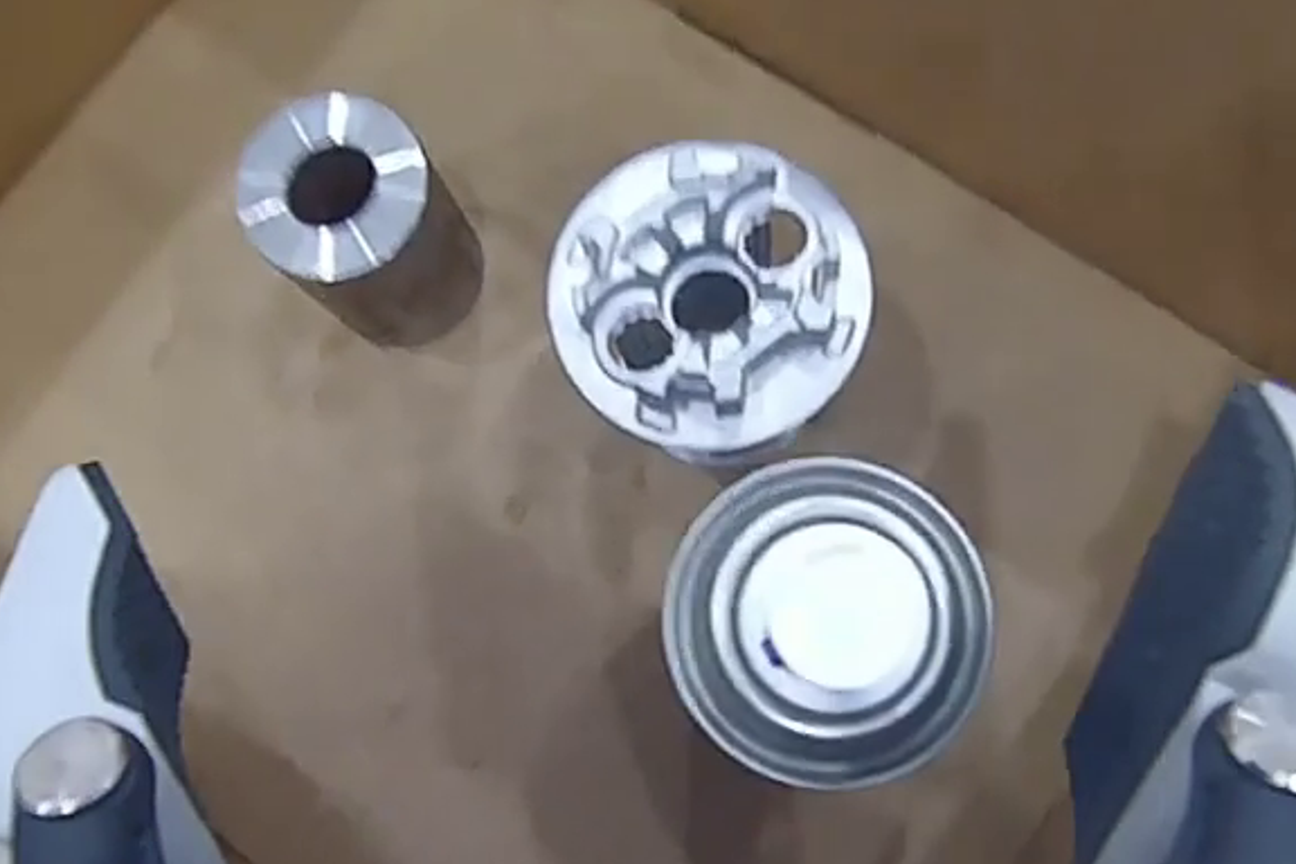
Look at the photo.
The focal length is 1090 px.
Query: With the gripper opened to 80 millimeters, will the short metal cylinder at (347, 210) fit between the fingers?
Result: yes
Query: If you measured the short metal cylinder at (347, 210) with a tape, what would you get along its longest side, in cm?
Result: around 5.9 centimeters
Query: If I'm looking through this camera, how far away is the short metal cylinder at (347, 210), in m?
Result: About 0.220 meters.
